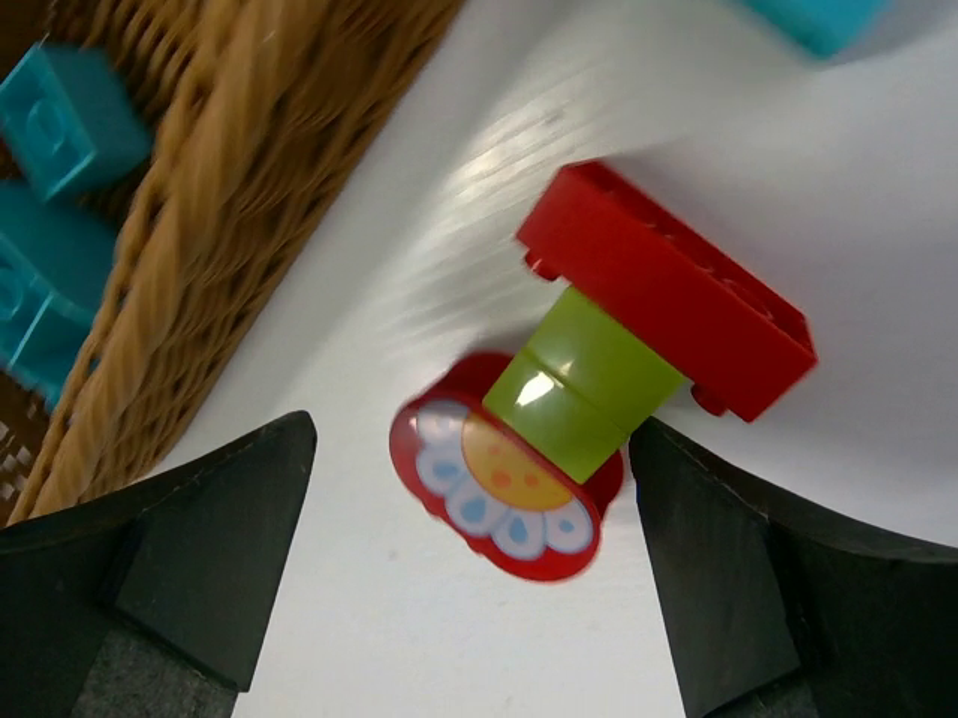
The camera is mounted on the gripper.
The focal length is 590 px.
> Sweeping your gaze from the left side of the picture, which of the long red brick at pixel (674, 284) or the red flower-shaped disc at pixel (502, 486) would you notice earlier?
The red flower-shaped disc.
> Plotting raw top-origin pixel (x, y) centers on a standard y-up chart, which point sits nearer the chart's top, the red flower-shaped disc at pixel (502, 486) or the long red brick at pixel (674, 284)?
The red flower-shaped disc.
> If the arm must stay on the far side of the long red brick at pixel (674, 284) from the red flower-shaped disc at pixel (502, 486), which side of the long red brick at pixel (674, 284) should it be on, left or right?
Right.
